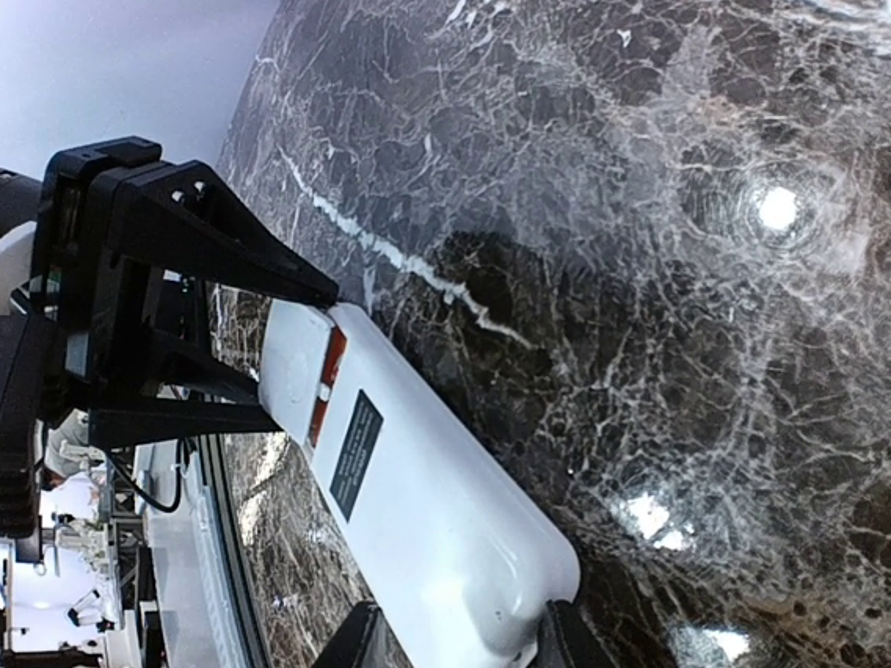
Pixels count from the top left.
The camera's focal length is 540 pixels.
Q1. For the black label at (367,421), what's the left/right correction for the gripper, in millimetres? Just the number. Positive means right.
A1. -27

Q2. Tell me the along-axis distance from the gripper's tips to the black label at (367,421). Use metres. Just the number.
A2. 0.061

